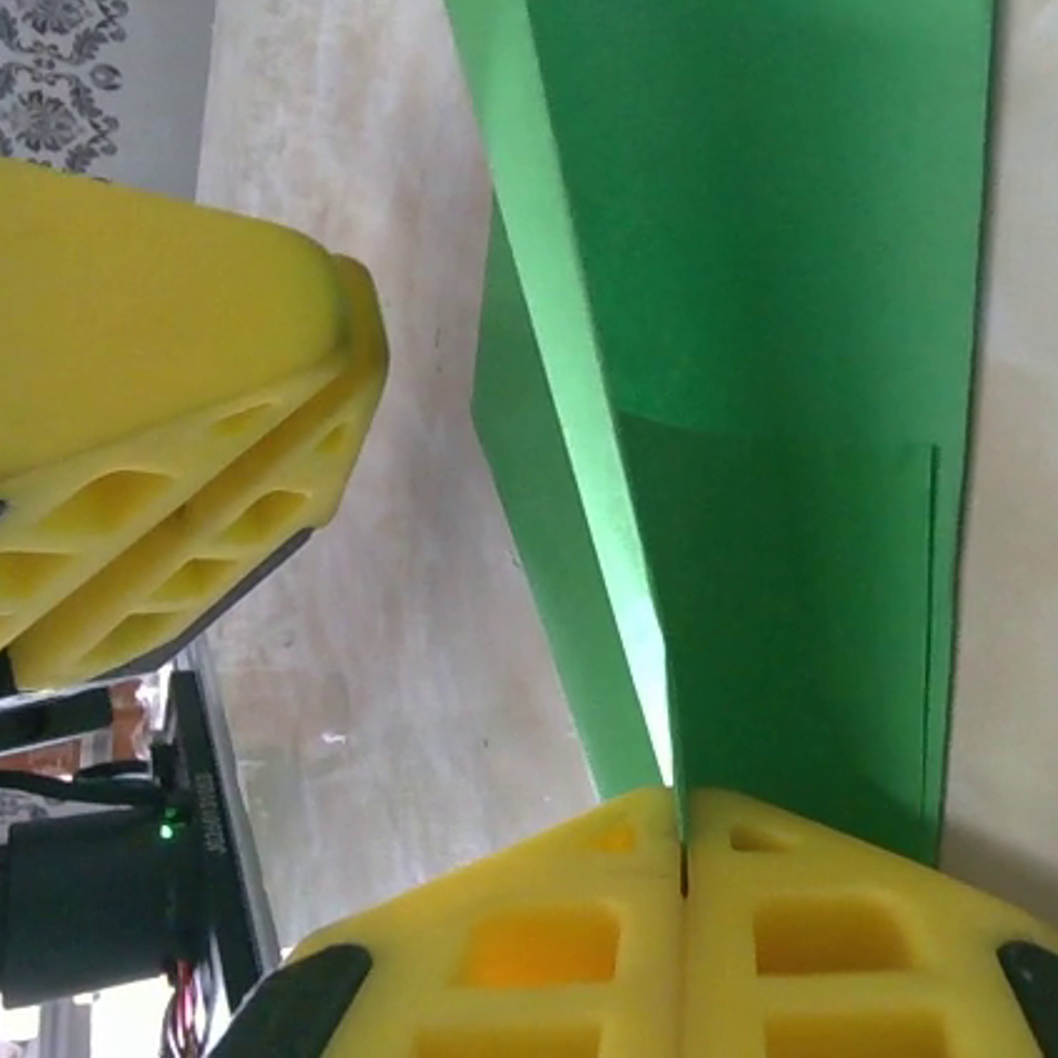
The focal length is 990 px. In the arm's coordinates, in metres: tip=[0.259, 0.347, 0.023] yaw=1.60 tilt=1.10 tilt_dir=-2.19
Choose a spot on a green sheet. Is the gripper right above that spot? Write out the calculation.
Green sheet: pixel (726, 56)
Going straight down, the gripper lands at: (793, 820)
Error right in the image ≈ 0.012 m, after correcting for the viewing angle (in raw pixels, the point is left of the landing spot)
Error up in the image ≈ 0.073 m
Image right, in the arm's axes = (cos(yaw), sin(yaw)) = (cos(1.60), sin(1.60)) = (-0.029, 1.000)
Image up, in the arm's axes = (-sin(yaw), cos(yaw)) = (-1.000, -0.029)
Move = error right × image right + error up × image up = 0.012 × (-0.029, 1.000) + 0.073 × (-1.000, -0.029) = (-0.073, 0.010) m
New position = tip + move = (0.259, 0.347) + (-0.073, 0.010) = (0.186, 0.357) m
Length of the move = √((-0.073)² + 0.010²) = 0.074 m
Lined up (within 0.02 m)? 0.074 ≥ 0.02, so no
